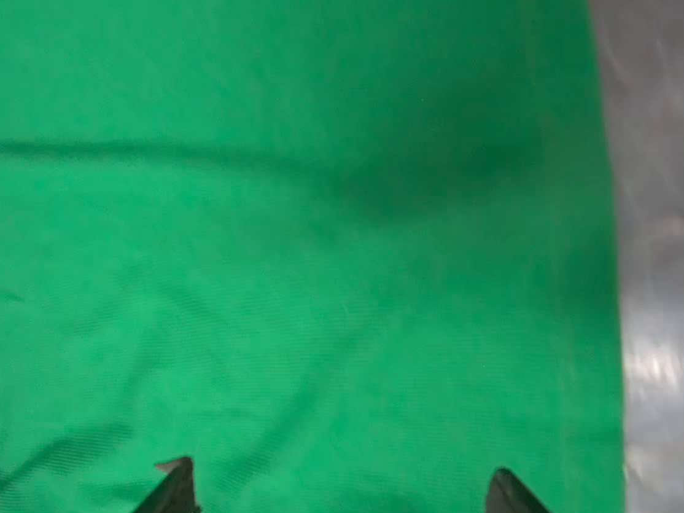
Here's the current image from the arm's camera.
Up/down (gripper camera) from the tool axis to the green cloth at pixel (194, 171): up
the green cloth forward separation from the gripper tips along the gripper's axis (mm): 105
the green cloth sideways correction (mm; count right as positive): -61
